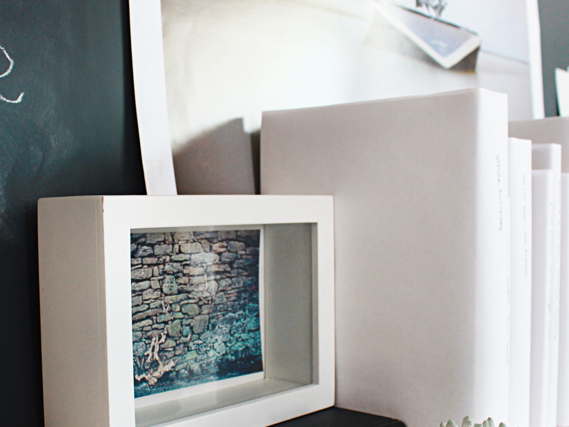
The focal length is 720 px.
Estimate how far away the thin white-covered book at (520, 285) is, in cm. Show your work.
Edges: (520, 138), (518, 426)
Actual span ≈ 27.3 cm
Span in pixels = sqrt((520 - 518)^2 + (426 - 138)^2) = 288 px
Distance from the camera = focal length * actual span / span in pixels = 720 * 27.3 / 288 = 68.2 cm
